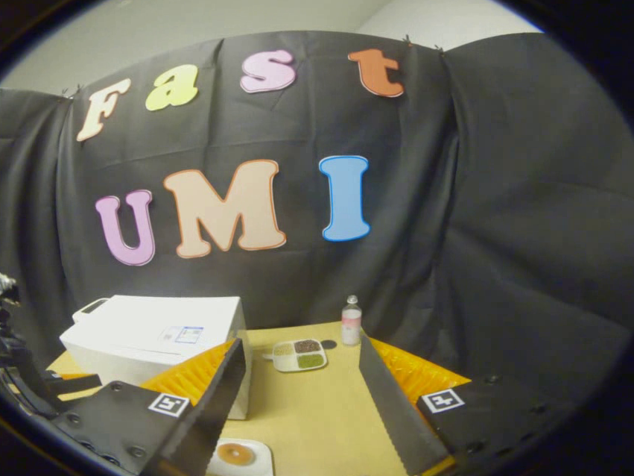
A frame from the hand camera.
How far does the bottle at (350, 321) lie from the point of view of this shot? Somewhere near 664 millimeters.
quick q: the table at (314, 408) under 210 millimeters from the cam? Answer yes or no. No
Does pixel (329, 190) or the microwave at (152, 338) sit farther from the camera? Pixel (329, 190), it's more distant.
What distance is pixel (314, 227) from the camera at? About 755 millimeters.
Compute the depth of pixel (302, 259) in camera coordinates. I'd say 770 millimeters.
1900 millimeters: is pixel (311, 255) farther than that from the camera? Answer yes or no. No
